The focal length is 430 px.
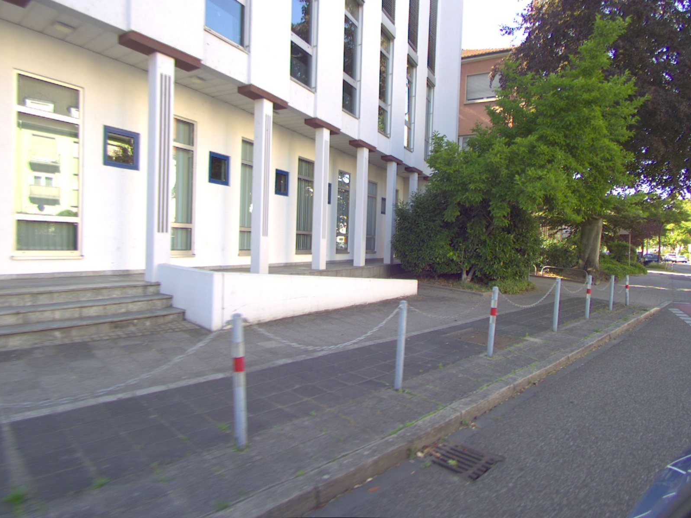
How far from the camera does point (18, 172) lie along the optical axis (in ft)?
21.1

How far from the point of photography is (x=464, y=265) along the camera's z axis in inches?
530

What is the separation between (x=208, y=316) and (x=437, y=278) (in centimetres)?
926

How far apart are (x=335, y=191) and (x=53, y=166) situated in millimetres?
8553

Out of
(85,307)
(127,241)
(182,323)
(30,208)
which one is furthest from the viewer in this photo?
(127,241)

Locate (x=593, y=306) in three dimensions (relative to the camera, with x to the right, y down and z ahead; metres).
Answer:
(6.21, 1.14, 10.88)

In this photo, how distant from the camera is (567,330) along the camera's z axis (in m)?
7.64

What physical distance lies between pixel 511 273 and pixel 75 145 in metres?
11.8

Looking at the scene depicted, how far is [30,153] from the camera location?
6561 millimetres

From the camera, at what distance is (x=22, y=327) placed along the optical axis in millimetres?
4836

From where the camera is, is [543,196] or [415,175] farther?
[415,175]

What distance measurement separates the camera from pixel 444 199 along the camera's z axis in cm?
1350

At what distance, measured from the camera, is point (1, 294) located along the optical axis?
16.7ft

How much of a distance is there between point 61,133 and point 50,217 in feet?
4.41

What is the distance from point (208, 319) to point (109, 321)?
1225mm

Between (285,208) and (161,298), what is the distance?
18.9 ft

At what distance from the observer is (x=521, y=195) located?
10.6 m

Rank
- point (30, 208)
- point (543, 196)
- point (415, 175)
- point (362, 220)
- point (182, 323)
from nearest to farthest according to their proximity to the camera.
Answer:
point (182, 323) < point (30, 208) < point (543, 196) < point (362, 220) < point (415, 175)

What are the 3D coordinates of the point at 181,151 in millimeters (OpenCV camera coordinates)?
(-3409, -2148, 8807)

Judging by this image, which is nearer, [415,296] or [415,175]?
[415,296]

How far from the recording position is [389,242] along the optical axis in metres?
15.1

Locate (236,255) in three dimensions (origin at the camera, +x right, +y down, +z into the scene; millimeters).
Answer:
(-2563, -78, 10096)

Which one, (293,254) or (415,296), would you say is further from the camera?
(293,254)
